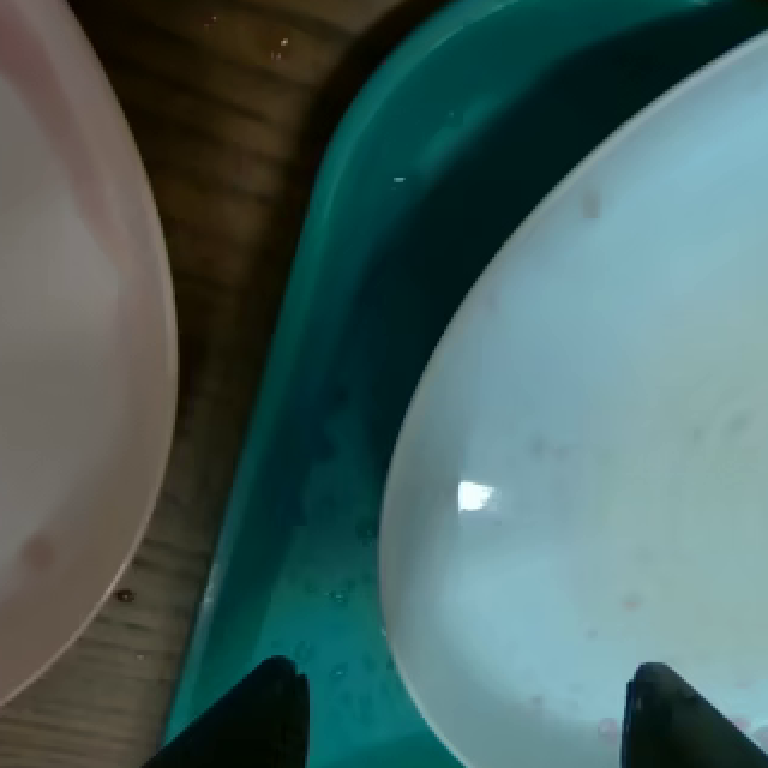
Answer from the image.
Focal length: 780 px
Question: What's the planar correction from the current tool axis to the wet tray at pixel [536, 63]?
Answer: right: 12 mm and up: 69 mm

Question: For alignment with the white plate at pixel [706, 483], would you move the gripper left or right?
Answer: right

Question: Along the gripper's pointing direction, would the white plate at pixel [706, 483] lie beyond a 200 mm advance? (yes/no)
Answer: no

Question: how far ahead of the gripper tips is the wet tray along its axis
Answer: around 67 mm

